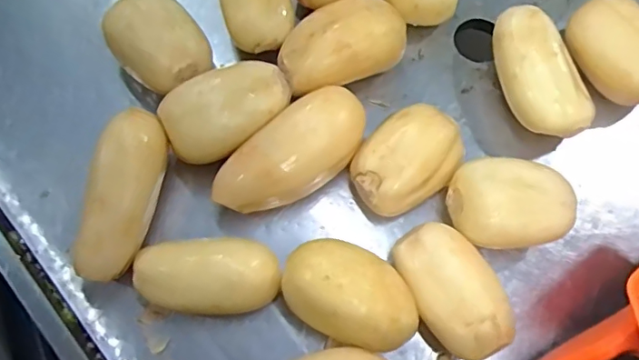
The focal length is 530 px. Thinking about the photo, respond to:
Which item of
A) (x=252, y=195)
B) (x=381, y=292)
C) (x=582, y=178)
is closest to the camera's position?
(x=381, y=292)

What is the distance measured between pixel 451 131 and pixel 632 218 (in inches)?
8.86

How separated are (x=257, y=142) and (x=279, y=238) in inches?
4.31

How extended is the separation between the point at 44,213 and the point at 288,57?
11.86 inches

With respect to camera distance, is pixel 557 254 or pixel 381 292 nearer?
pixel 381 292

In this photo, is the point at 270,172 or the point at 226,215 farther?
the point at 226,215

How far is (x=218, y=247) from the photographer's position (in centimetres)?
49.2

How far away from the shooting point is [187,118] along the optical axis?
0.495 metres

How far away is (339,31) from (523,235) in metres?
0.262

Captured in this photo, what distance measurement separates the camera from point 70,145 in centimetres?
57.3

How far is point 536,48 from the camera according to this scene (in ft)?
1.761

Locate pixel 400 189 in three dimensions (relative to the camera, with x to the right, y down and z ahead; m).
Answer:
(0.078, 0.009, 0.506)

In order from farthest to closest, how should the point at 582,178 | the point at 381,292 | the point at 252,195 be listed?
the point at 582,178 → the point at 252,195 → the point at 381,292

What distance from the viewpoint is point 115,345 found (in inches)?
19.99

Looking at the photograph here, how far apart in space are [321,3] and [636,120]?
370mm

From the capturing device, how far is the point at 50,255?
52.4cm

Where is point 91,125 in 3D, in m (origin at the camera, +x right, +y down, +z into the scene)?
(-0.255, -0.061, 0.592)

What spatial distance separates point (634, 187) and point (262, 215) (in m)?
0.398

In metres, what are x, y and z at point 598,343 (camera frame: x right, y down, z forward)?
(0.234, 0.136, 0.444)

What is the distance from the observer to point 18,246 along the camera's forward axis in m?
0.519

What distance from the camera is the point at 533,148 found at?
1.892ft

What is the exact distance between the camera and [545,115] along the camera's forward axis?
0.534m
